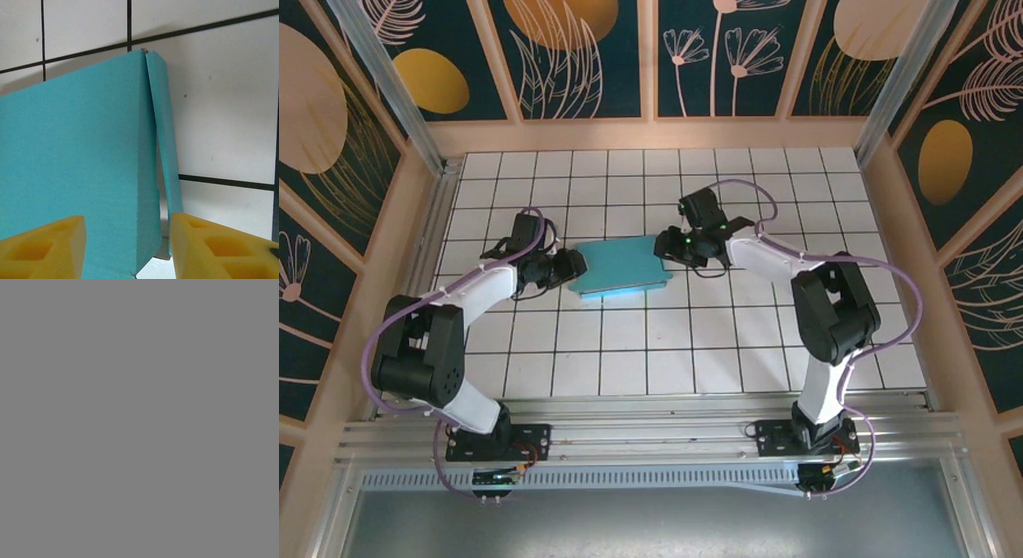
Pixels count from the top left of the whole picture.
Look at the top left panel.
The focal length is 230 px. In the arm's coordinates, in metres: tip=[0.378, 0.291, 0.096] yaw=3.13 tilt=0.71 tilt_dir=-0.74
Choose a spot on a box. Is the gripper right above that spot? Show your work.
Box: pixel (64, 163)
Where the gripper would land: (181, 192)
Error right in the image ~ -0.075 m
Error up in the image ~ 0.019 m
Image right, in the arm's axes = (cos(yaw), sin(yaw)) = (cos(3.13), sin(3.13)) = (-1.000, 0.012)
Image up, in the arm's axes = (-sin(yaw), cos(yaw)) = (-0.012, -1.000)
Move = error right * image right + error up * image up = -0.075 * (-1.000, 0.012) + 0.019 * (-0.012, -1.000) = (0.075, -0.020) m
New position = tip + move = (0.378, 0.291) + (0.075, -0.020) = (0.453, 0.271) m
Length of the move = sqrt(0.075**2 + (-0.020)**2) = 0.078 m
Lined up (within 0.02 m)? 0.078 >= 0.02, so no
